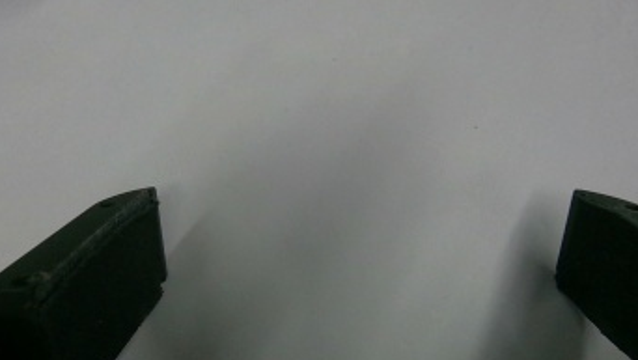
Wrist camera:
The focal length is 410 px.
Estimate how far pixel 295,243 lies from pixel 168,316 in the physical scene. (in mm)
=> Approximately 36 mm.
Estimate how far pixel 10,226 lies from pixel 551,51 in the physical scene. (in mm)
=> Approximately 173 mm.
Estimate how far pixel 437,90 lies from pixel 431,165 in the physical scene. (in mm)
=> Approximately 27 mm.
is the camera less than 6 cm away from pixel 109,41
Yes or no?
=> No.
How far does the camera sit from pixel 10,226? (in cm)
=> Approximately 11 cm.
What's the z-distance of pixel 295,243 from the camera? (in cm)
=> Approximately 11 cm.
